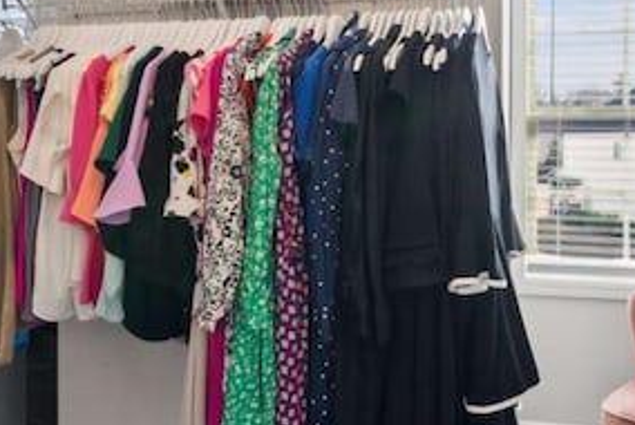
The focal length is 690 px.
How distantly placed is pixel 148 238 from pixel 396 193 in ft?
2.15

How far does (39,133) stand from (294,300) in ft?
2.82

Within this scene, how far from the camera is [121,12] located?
7.39ft

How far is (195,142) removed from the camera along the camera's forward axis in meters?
1.75

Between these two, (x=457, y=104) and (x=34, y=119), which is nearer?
(x=457, y=104)

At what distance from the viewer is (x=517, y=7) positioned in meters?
3.08

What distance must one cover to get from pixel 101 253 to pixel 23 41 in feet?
2.74

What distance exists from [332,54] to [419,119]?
0.93 feet

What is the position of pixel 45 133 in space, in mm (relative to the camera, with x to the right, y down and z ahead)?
(-747, -224, 1930)

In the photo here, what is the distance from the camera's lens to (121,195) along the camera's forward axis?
176 centimetres

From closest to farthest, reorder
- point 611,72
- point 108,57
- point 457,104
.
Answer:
point 457,104 → point 108,57 → point 611,72

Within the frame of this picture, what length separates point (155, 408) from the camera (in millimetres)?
2321

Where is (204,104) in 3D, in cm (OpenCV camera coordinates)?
(-28, -27, 173)

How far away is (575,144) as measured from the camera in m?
3.12

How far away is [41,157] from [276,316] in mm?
793

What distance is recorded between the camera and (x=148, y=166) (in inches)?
70.1

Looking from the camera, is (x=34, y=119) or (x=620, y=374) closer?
(x=34, y=119)

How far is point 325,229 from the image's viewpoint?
1.65 m

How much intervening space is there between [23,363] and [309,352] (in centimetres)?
191

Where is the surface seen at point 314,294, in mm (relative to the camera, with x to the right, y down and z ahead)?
(-6, 191, 1688)

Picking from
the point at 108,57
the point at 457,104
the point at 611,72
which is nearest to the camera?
the point at 457,104

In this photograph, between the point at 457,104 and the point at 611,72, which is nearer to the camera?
the point at 457,104

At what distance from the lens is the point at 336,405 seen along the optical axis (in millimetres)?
1699
